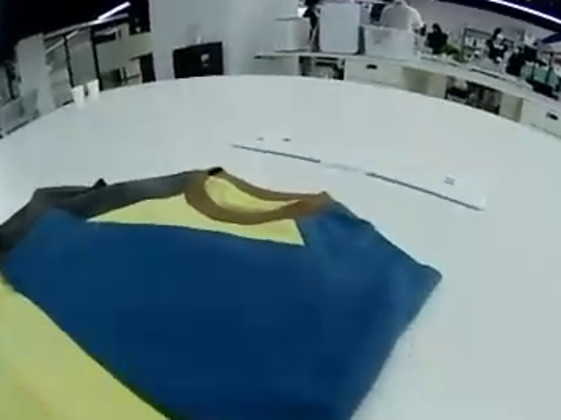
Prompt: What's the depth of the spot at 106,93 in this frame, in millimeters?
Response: 1382 mm.

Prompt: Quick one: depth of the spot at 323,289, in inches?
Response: 7.2 in.

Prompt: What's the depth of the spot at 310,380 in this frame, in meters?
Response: 0.132 m.

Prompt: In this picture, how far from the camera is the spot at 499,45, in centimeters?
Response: 413.2 cm.

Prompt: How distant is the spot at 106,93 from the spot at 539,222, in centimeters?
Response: 165.0 cm.

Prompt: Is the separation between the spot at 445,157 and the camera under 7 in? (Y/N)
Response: N.

